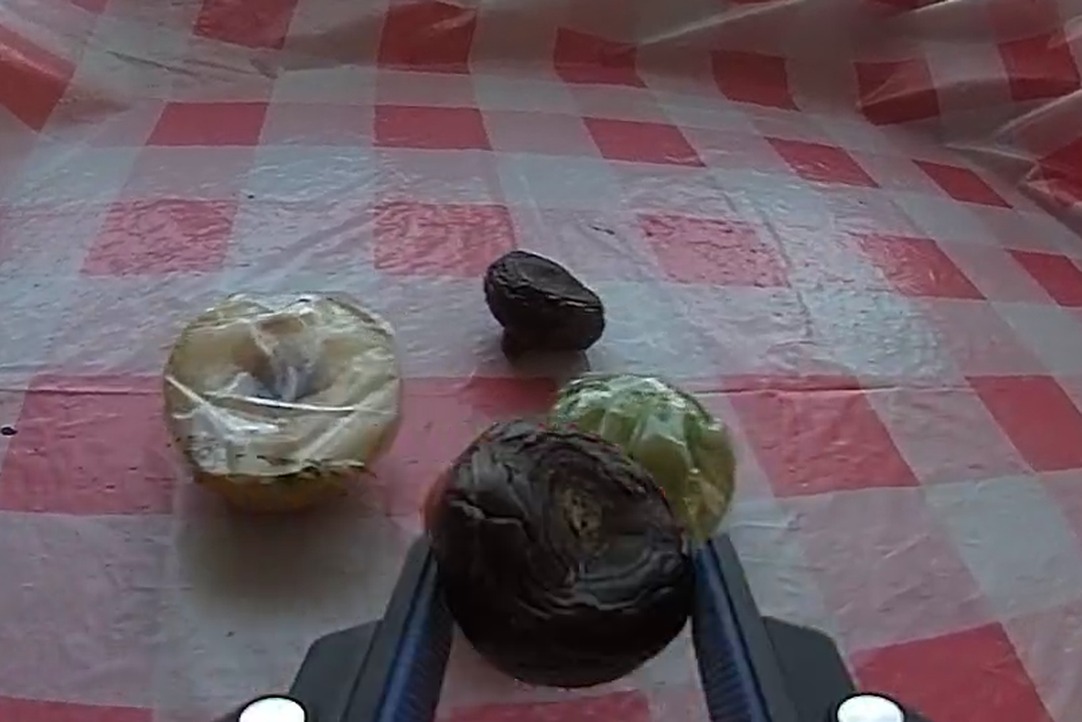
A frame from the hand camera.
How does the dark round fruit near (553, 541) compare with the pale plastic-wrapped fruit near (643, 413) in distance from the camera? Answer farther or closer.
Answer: closer
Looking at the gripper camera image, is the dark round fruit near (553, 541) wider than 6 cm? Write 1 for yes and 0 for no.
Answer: 0
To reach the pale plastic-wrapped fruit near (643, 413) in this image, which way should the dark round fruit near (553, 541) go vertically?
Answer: up
